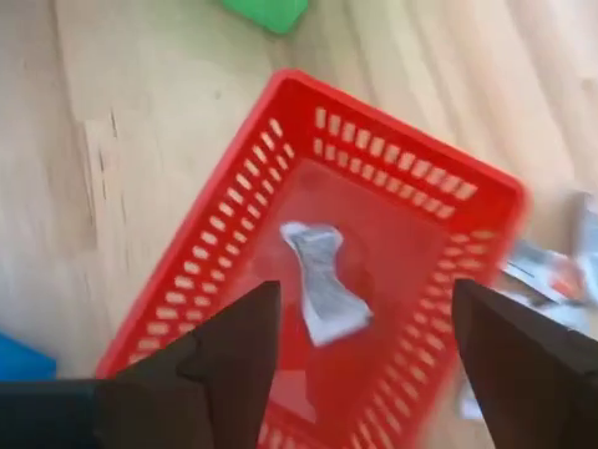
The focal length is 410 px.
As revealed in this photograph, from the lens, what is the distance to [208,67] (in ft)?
0.762

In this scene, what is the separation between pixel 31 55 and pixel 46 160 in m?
0.065

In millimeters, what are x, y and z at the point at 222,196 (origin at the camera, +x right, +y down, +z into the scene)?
(-31, -12, 171)

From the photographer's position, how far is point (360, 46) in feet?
0.743

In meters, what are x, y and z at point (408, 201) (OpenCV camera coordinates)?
(0.055, -0.012, 0.200)

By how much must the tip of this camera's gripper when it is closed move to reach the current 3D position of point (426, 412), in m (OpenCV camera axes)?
(0.027, 0.049, 0.035)

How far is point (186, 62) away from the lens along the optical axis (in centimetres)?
23.4

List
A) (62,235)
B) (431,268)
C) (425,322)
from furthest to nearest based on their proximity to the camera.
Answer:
(62,235) → (431,268) → (425,322)

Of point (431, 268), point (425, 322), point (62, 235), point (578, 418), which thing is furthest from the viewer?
point (62, 235)

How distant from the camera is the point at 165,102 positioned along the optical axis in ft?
0.757

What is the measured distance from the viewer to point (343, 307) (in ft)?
0.630

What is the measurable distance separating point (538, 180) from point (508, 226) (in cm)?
7.7

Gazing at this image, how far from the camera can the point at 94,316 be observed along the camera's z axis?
8.38 inches

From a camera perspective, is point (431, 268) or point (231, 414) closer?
point (231, 414)

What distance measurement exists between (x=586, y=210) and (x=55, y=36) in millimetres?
310

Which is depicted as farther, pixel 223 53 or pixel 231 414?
pixel 223 53

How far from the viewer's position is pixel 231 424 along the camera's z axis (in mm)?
68

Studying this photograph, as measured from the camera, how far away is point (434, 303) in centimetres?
17.8

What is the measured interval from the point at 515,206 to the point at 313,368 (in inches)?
4.68

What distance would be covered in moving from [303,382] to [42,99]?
0.211 metres

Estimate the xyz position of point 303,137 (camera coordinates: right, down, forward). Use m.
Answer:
(0.003, -0.042, 0.199)

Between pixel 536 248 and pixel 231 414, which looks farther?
pixel 536 248

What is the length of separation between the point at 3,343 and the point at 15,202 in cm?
7.5

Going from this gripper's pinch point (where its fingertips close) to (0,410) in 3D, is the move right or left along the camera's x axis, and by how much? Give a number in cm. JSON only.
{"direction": "left", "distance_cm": 4.5}

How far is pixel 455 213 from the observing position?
185mm

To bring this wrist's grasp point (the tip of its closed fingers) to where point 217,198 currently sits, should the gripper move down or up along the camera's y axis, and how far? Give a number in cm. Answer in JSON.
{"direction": "up", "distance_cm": 2.9}

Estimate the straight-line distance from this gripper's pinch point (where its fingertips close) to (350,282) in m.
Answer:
0.095
